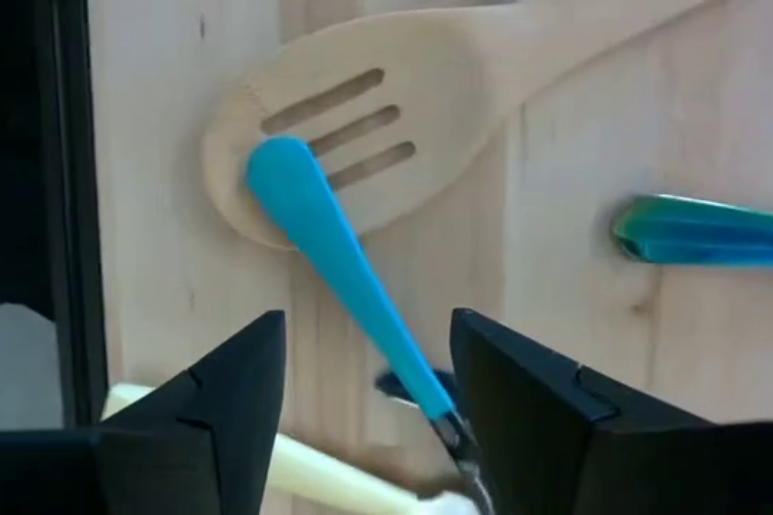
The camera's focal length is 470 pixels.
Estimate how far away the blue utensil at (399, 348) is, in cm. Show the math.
Real size ~ 12.2 cm
Endpoints: (263, 144), (477, 465)
Size in the image = sqrt((477 - 263)**2 + (465 - 144)**2) = 386 px
Distance = focal length * real size / size in the image = 470 * 12.2 / 386 = 14.9 cm
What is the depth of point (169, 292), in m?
0.162
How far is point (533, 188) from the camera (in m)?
0.140
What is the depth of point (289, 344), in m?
0.157
